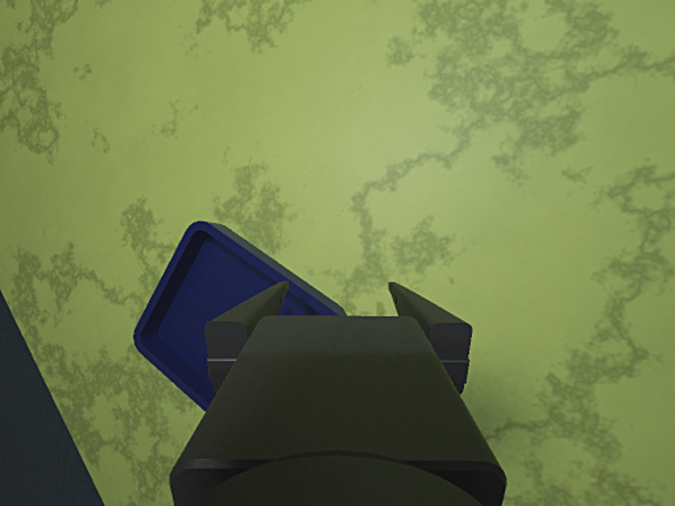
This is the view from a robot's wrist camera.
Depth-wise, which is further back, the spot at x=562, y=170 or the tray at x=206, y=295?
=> the tray at x=206, y=295
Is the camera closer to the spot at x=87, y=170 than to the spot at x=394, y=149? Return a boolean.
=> false
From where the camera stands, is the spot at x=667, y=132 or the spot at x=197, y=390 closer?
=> the spot at x=667, y=132
